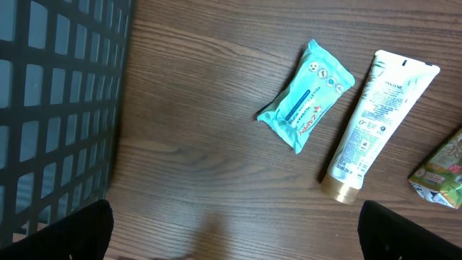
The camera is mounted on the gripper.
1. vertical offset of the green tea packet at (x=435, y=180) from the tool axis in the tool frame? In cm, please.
Down 13.5 cm.
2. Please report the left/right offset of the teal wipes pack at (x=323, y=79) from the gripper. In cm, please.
Right 11.8 cm.
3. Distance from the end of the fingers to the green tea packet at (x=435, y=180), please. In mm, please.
About 373 mm.
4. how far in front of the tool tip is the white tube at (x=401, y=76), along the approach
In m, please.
About 0.238 m.
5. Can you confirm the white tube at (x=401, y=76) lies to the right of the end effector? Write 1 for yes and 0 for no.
1
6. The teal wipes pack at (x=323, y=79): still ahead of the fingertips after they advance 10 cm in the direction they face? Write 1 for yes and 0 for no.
1
